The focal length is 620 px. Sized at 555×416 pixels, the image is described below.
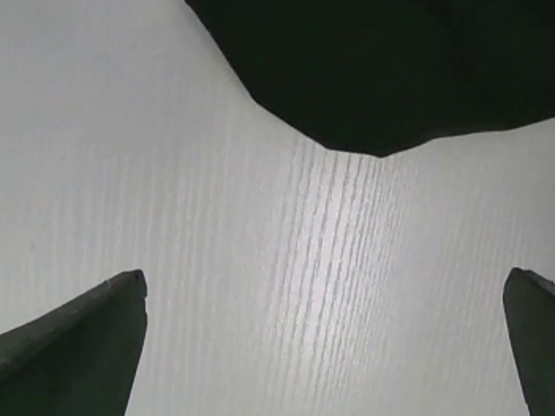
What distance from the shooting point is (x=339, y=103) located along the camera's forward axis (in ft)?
0.805

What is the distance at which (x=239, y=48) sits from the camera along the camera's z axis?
0.235 meters

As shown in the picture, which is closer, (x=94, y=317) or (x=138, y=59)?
(x=94, y=317)

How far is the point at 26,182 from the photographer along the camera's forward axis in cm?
23.8

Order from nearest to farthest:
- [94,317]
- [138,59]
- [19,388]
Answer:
[19,388], [94,317], [138,59]

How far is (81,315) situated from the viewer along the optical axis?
0.387 ft

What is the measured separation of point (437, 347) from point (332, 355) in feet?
0.175

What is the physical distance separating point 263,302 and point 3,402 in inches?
7.28

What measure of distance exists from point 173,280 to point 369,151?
96 millimetres

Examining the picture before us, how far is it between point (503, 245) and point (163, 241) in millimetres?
159

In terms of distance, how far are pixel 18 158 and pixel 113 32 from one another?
0.058 metres

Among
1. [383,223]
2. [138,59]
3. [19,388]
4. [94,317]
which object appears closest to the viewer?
[19,388]

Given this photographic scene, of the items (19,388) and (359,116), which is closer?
(19,388)

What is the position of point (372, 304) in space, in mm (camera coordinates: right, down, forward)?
(43, 44, 283)

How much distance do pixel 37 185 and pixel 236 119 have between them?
0.079 metres

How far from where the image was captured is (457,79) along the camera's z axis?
0.826ft

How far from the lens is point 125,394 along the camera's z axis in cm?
13.9

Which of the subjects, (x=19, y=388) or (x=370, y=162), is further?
(x=370, y=162)

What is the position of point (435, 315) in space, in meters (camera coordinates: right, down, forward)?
(0.075, 0.051, 0.292)

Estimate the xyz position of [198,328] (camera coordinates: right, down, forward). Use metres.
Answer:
(-0.034, 0.051, 0.266)

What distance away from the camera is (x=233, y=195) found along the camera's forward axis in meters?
0.257

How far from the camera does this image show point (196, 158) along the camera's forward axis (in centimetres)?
25.1

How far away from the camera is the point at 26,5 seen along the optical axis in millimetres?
225
